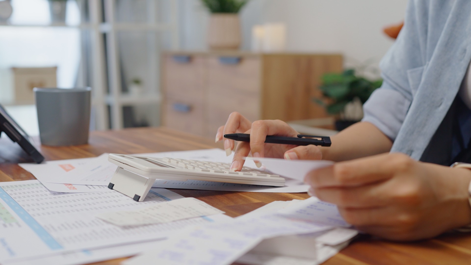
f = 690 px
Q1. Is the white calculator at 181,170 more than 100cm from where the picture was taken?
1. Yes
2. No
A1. 2. No

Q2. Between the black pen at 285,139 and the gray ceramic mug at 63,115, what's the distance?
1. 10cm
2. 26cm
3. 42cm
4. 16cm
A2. 3. 42cm

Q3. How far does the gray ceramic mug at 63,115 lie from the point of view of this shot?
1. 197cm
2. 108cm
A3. 2. 108cm

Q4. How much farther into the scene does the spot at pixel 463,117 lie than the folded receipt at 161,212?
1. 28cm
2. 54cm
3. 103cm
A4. 1. 28cm

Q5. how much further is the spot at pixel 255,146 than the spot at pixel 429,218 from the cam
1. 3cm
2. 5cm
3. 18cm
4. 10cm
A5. 3. 18cm

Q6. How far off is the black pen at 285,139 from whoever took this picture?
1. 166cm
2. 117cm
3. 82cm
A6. 3. 82cm

